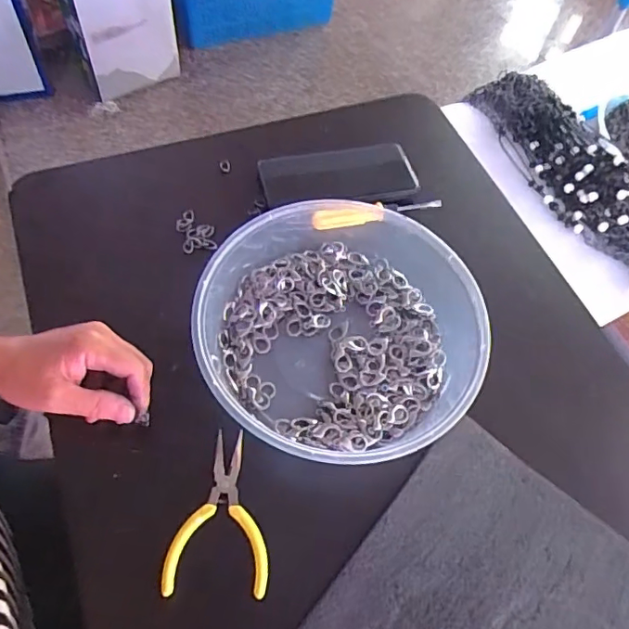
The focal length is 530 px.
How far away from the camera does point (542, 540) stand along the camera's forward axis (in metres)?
0.408

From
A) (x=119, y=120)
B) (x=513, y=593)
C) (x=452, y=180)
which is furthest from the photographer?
(x=119, y=120)

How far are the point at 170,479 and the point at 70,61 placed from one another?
1.632 meters

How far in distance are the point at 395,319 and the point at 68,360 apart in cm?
28.0

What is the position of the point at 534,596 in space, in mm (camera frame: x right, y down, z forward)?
(161, 207, 390)

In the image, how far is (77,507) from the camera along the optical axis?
44.0 centimetres

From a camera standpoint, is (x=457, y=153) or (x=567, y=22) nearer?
(x=457, y=153)

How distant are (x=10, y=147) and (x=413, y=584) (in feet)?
5.528

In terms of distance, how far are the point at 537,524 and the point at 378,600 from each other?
13.9 cm

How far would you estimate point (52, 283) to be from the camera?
19.70 inches

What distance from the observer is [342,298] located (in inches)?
19.87

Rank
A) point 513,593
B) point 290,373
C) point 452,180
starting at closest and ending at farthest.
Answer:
point 513,593
point 290,373
point 452,180

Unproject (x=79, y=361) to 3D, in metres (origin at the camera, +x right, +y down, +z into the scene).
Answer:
(-0.176, 0.035, 0.398)

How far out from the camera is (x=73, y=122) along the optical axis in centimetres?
162.2

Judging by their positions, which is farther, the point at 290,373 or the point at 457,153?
the point at 457,153

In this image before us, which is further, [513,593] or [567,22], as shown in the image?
[567,22]

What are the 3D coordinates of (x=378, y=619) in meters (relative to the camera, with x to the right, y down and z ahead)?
(0.045, 0.215, 0.375)

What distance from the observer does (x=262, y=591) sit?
1.247ft

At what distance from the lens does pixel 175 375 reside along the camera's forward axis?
1.491 feet

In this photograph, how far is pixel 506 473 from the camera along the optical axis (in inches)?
16.88

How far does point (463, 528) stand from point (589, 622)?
0.344ft

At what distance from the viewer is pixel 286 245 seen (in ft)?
1.724

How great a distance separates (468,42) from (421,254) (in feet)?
6.033
